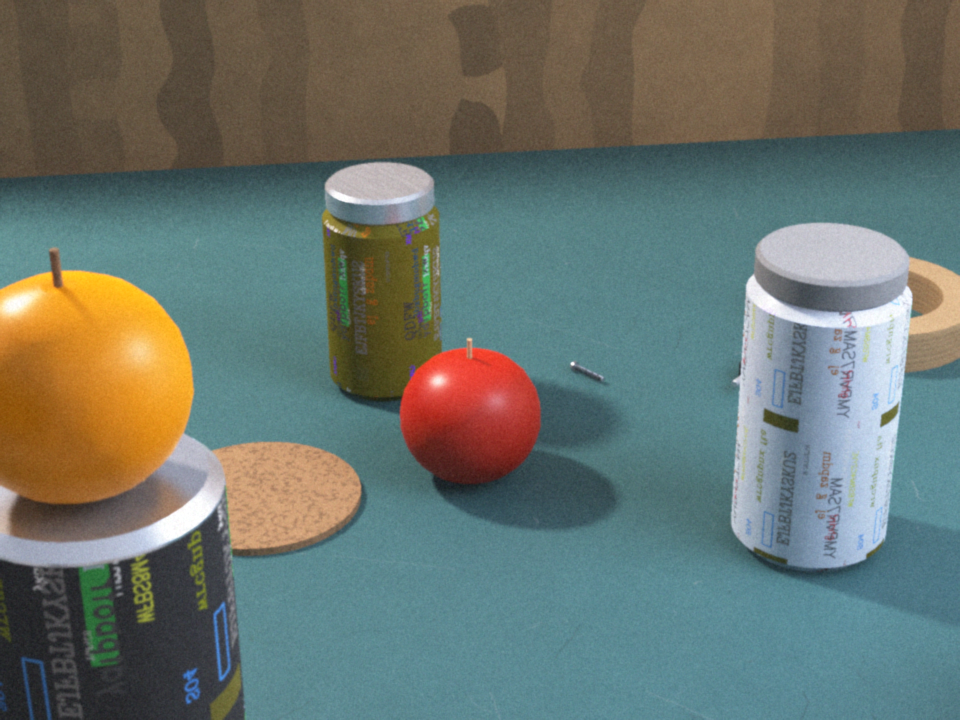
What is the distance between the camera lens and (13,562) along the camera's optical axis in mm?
464

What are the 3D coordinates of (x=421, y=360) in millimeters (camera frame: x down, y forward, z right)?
(0, 980, -32)

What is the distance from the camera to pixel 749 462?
2.717ft

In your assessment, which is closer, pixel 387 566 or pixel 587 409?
pixel 387 566

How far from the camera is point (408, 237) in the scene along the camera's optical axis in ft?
3.092

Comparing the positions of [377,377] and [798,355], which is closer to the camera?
[798,355]

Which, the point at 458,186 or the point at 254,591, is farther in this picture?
the point at 458,186

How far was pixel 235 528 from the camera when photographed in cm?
86.8

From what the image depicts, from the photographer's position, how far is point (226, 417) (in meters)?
0.975

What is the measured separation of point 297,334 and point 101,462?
24.07 inches

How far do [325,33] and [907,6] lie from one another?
16.78 inches

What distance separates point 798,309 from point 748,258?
380 mm

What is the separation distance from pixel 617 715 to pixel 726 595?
10.2 centimetres

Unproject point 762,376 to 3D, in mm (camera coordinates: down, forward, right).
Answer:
(7, 803, 126)

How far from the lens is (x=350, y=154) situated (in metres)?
1.318

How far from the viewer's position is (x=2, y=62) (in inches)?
49.42

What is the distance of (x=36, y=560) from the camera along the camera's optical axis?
462mm

